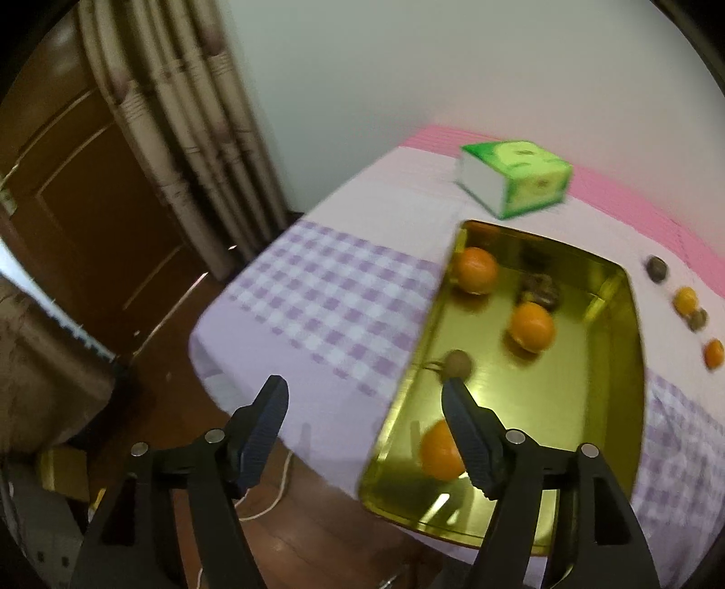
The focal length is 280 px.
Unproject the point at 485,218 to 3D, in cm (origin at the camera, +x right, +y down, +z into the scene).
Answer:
(14.5, -10.5, 30.0)

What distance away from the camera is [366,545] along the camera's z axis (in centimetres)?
48.4

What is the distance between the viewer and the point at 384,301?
25.1 cm

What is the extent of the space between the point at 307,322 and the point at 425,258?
0.434 feet

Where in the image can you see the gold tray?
(632,362)

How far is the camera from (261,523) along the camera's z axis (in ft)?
1.74

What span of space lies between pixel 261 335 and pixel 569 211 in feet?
1.36

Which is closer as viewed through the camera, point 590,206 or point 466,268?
point 466,268

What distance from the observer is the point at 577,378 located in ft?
0.58

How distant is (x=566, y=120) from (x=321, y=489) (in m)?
0.96

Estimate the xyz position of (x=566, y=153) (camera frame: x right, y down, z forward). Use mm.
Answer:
(388, -293, 369)

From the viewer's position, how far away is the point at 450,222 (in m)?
0.30

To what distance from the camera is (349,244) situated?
302 millimetres

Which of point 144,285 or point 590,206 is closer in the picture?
point 590,206

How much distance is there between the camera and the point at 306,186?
956 millimetres

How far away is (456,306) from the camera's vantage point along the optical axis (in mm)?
234

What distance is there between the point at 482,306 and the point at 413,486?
0.515ft

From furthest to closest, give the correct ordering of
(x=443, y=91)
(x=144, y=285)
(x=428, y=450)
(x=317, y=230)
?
(x=144, y=285), (x=443, y=91), (x=317, y=230), (x=428, y=450)
